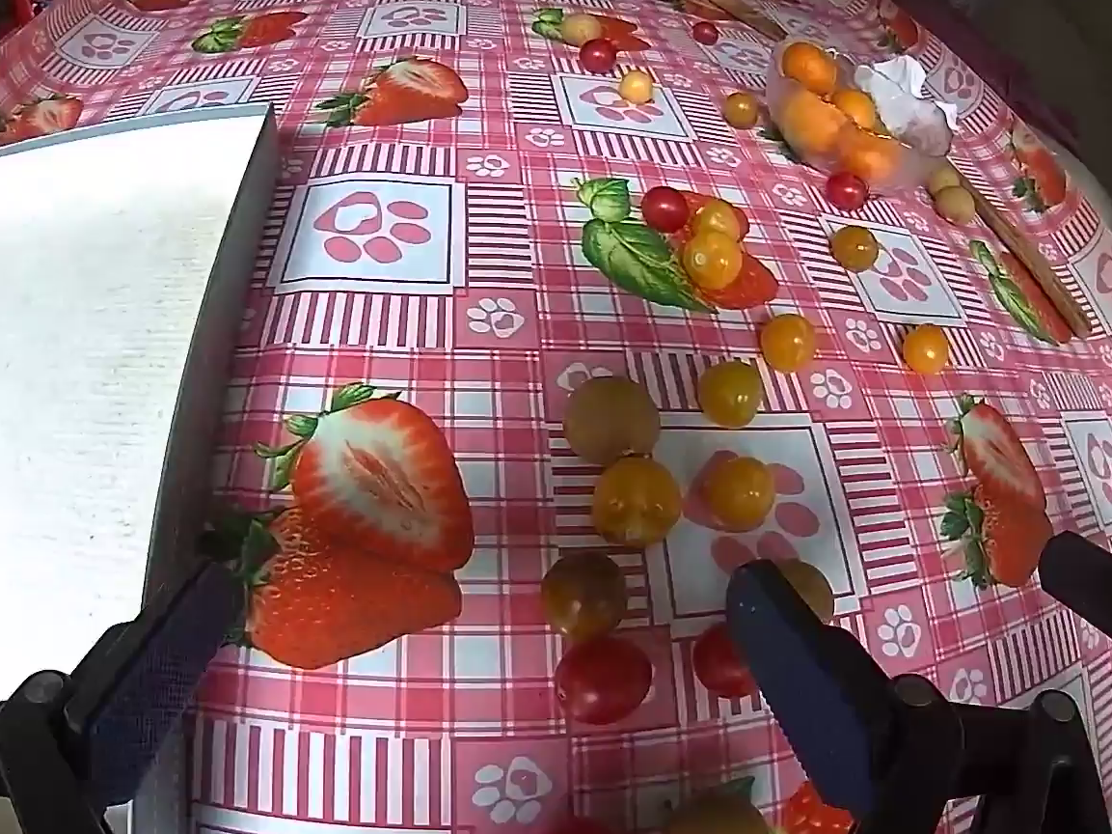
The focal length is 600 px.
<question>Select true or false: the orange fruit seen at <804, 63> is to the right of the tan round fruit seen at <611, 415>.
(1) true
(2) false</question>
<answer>(1)</answer>
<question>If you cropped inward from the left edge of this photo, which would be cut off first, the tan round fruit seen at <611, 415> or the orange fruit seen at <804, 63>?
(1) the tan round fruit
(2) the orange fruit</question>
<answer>(1)</answer>
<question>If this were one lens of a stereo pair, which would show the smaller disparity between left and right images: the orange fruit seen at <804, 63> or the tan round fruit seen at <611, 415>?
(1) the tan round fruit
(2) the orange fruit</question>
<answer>(2)</answer>
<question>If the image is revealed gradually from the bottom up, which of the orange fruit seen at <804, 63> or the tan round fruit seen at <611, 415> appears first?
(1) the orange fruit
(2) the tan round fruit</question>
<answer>(2)</answer>
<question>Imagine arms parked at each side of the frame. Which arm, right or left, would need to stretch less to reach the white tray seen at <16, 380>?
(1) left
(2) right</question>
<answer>(1)</answer>
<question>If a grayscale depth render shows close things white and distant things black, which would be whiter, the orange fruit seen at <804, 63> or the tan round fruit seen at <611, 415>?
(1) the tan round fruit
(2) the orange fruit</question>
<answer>(1)</answer>
